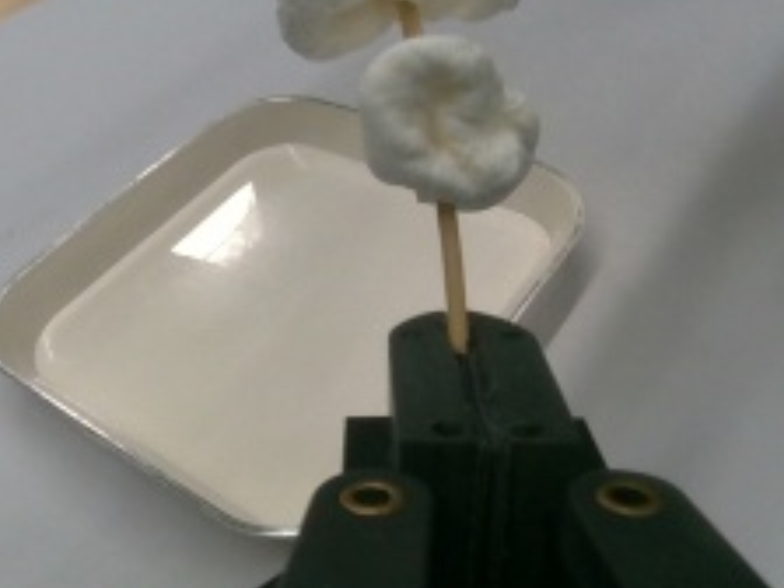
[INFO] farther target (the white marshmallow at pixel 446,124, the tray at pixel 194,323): The tray.
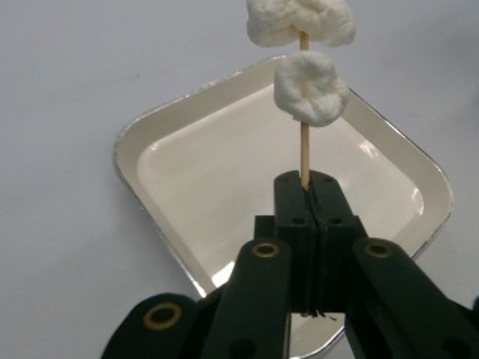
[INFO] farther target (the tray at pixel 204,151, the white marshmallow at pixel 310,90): The tray.
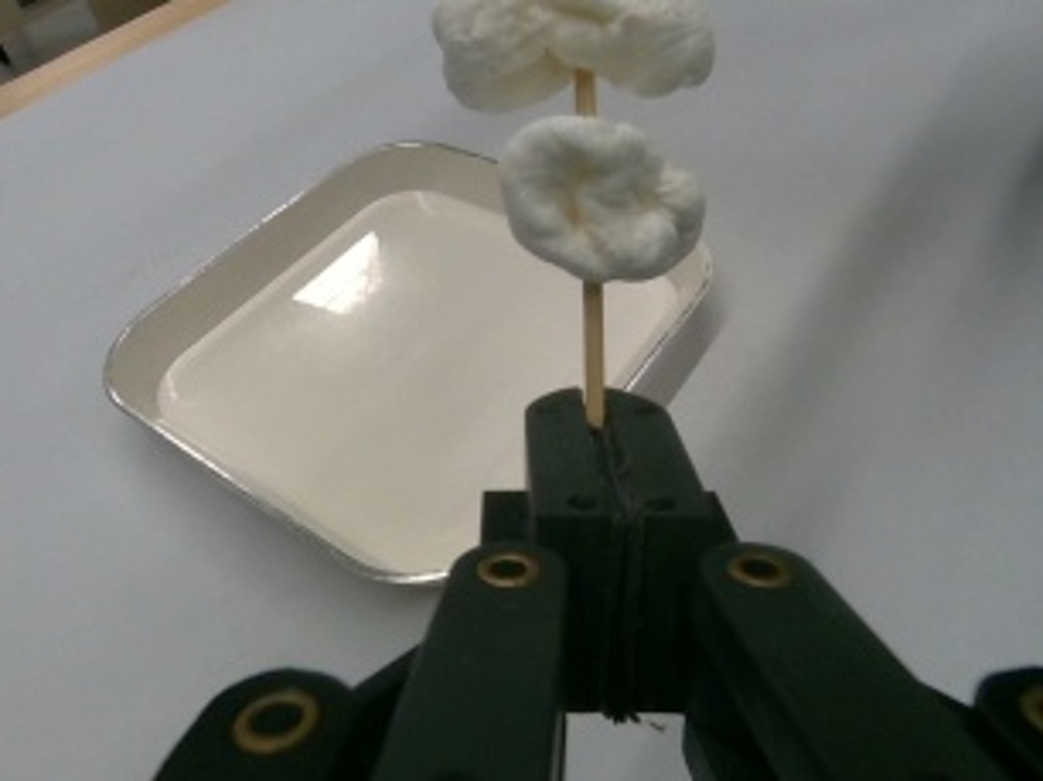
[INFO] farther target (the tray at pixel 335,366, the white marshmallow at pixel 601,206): The tray.
